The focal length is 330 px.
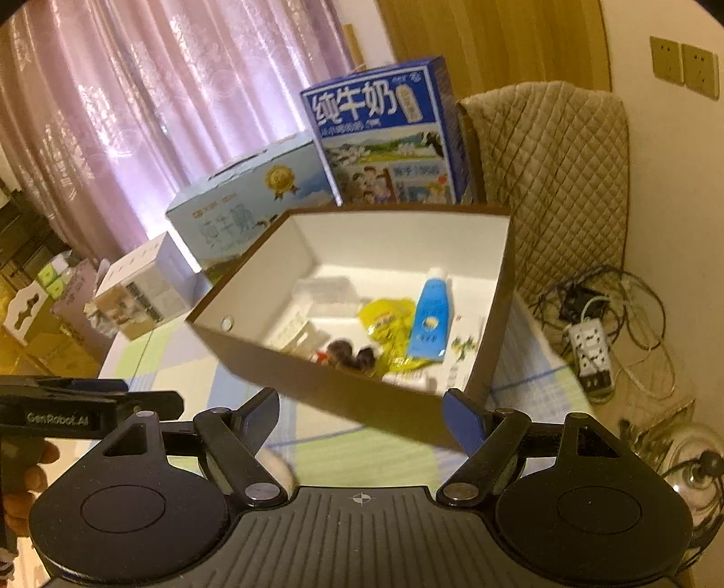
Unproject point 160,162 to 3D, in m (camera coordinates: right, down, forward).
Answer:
(-0.914, -0.681, 1.227)

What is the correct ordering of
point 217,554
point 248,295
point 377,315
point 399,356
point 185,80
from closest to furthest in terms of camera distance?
1. point 217,554
2. point 399,356
3. point 377,315
4. point 248,295
5. point 185,80

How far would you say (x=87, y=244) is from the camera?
1.40 metres

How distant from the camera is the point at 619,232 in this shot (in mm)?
649

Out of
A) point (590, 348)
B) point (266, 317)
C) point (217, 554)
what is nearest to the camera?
point (217, 554)

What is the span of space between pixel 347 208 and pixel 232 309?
0.700 feet

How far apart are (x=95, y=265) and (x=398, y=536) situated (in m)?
2.11

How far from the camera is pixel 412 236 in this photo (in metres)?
0.44

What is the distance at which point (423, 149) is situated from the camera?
462 millimetres

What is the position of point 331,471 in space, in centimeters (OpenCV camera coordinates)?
(-3.1, 16.4, 32.3)

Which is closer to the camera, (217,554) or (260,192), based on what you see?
(217,554)

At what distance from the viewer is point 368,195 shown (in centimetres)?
57.4

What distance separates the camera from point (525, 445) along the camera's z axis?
0.262 feet

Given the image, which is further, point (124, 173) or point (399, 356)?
point (124, 173)

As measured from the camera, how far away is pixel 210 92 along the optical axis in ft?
3.57

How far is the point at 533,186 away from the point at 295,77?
3.496 feet

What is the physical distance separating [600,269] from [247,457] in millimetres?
928

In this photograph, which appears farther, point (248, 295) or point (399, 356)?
point (248, 295)

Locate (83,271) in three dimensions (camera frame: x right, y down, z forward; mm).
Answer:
(-1195, -179, 1078)

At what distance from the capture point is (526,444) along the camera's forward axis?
0.08m

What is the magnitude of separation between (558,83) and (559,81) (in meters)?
0.01

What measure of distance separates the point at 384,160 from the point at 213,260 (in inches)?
13.36

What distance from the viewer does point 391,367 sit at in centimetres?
38.1
